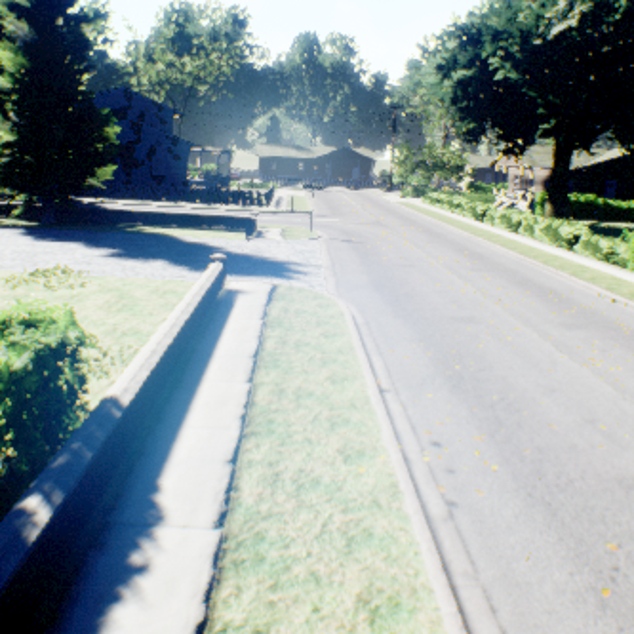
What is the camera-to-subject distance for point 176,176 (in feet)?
169

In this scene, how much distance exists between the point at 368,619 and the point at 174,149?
50091 millimetres

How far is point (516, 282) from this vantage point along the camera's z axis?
2166 centimetres

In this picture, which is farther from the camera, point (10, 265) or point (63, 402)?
point (10, 265)

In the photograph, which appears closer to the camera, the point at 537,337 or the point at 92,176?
the point at 537,337

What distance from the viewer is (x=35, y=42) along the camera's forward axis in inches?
1011

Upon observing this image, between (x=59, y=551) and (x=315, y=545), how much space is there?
2.34 meters

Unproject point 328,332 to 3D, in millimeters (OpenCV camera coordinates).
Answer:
(230, 244, 13653)

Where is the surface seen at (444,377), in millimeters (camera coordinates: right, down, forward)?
(2315, 1018, 11650)

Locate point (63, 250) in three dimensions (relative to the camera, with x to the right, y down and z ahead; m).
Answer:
(-9.45, -2.55, 22.28)

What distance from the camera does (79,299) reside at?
15362mm

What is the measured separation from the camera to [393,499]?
7317 millimetres

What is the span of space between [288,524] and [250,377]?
417 cm

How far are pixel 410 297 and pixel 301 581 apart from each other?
12.8 m

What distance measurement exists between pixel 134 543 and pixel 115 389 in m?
2.16

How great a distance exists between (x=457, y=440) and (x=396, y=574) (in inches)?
132

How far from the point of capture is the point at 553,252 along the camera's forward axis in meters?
29.8

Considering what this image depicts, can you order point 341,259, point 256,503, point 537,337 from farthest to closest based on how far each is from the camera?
point 341,259 → point 537,337 → point 256,503

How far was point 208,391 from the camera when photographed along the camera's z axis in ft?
32.7

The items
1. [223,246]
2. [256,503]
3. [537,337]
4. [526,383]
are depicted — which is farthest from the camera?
[223,246]

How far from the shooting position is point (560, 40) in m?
32.4

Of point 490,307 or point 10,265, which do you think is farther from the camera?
point 10,265

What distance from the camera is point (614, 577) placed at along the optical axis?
256 inches
